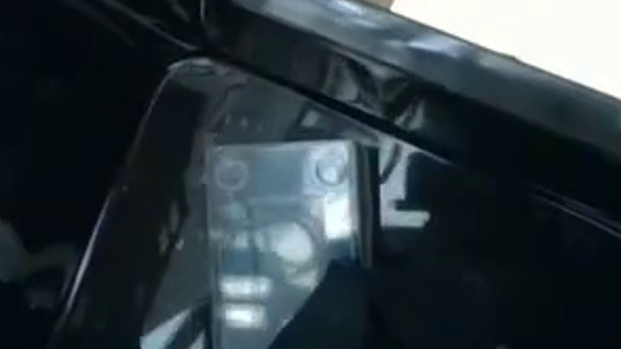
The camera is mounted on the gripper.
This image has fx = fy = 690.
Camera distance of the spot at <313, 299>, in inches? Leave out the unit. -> 3.5
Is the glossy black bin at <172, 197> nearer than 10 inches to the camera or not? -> Yes.
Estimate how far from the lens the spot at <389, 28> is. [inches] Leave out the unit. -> 3.6
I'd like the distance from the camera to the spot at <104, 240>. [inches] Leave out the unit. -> 5.9
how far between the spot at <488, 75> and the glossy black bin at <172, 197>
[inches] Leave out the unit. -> 3.2
